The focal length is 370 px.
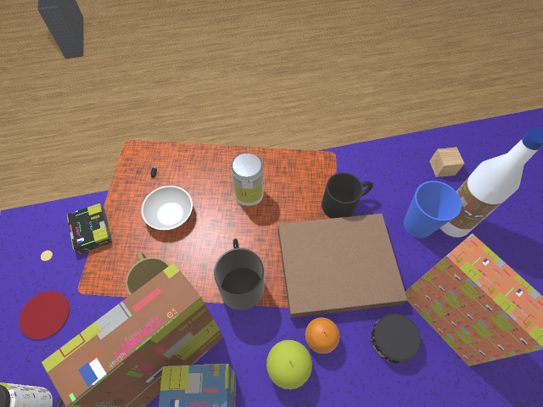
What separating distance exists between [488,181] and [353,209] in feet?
0.846

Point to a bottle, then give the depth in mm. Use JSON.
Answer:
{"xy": [492, 184], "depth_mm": 660}

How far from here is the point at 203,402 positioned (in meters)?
0.518

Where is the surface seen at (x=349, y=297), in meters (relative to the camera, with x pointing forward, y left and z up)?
(0.722, -0.151, -0.181)

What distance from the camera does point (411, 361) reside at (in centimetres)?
69.9

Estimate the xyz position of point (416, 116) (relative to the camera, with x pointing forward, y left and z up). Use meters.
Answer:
(1.821, -0.704, 0.423)

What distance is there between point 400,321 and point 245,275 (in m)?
0.311

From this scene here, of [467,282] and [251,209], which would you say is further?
[251,209]

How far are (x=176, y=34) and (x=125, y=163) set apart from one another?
1.469m

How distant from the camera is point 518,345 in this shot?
54.6 cm

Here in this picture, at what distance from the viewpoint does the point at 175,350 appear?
1.796 feet

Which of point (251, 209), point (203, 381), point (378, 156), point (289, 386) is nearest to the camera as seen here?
point (203, 381)

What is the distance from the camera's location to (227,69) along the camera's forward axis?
6.444 feet

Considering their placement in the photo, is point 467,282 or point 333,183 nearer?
point 467,282

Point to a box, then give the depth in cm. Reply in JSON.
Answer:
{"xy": [479, 304], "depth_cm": 56.9}

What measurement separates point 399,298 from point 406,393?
0.164 m

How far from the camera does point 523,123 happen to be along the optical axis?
98.8 centimetres

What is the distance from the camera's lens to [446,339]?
709 mm

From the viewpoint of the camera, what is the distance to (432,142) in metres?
0.954
